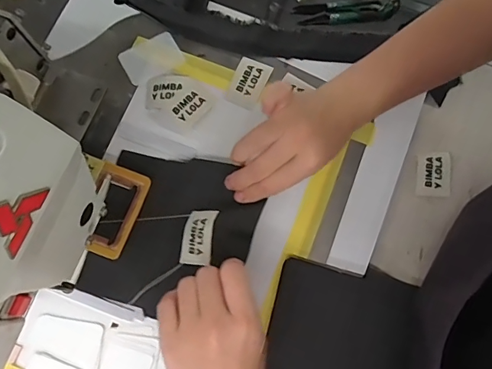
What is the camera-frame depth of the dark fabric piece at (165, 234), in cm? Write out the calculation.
Edges: (200, 159), (147, 316)
Real span parallel to the image plane ≈ 15.1 cm
Span in the image = √((200 − 147)² + (316 − 159)²) = 166 px
Focal length ≈ 430 px
Depth = focal length × real span / span in the image = 430 × 15.1 / 166 = 39.1 cm
